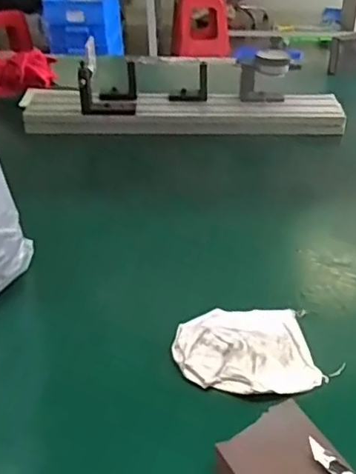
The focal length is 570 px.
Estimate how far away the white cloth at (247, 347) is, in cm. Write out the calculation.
Edge pixels: (170, 350), (310, 352)
Actual size ≈ 11.7 cm
Size in pixels = sqrt((310 - 170)^2 + (352 - 350)^2) = 140 px
Depth = focal length * actual size / size in pixels = 570 * 11.7 / 140 = 47.6 cm
